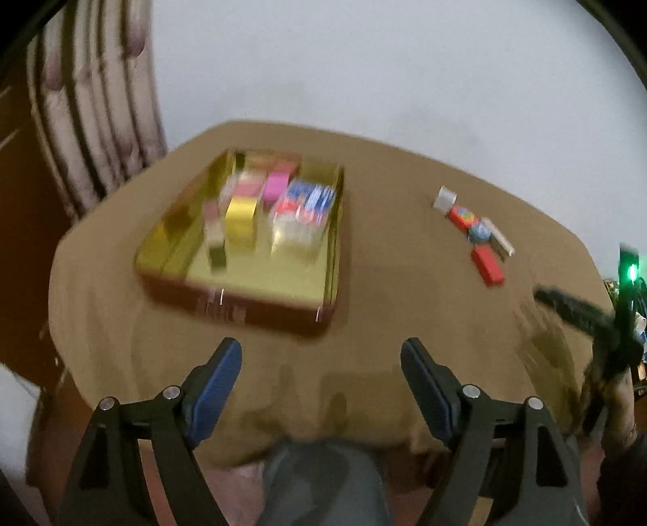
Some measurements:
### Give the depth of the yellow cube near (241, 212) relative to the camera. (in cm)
That's 26.9cm.

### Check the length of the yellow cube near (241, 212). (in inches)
It measures roughly 2.3in.

